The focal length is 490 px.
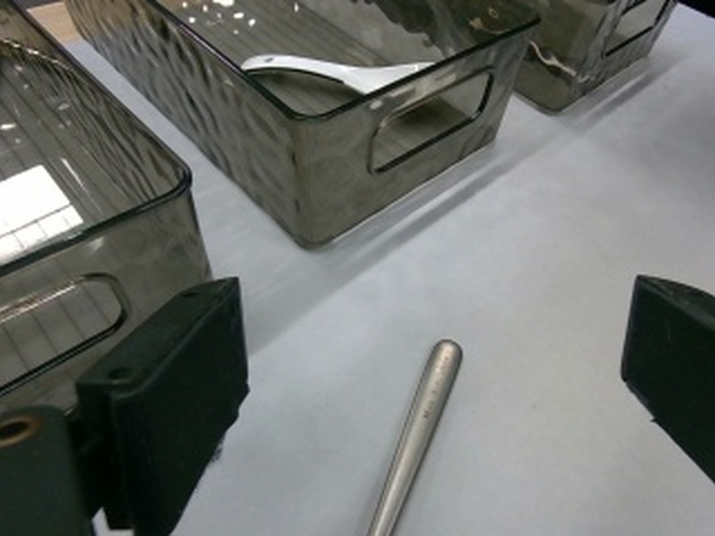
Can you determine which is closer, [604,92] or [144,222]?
[144,222]

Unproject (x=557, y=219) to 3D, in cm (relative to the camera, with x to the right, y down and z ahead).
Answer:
(11.0, -2.6, 25.9)

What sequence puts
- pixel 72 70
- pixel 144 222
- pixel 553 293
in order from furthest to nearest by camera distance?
pixel 553 293, pixel 72 70, pixel 144 222

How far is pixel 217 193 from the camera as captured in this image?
256 millimetres

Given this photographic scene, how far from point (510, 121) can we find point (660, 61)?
0.174 m

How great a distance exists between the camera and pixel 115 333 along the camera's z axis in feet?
0.562

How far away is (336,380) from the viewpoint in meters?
0.197

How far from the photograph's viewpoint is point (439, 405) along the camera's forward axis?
0.190 metres

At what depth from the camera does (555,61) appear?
293mm

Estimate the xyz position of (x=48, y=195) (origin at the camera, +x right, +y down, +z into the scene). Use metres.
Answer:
(-0.149, -0.035, 0.247)

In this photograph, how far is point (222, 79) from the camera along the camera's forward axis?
8.12 inches

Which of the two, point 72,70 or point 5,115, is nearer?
point 72,70

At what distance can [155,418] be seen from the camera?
6.7cm

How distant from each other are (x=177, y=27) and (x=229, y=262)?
0.103 m

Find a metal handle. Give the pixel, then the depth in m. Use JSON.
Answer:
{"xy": [416, 432], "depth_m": 0.183}

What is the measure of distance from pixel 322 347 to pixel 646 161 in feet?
0.790

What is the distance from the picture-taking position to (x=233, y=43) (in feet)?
1.118

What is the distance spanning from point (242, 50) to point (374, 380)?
0.253 metres
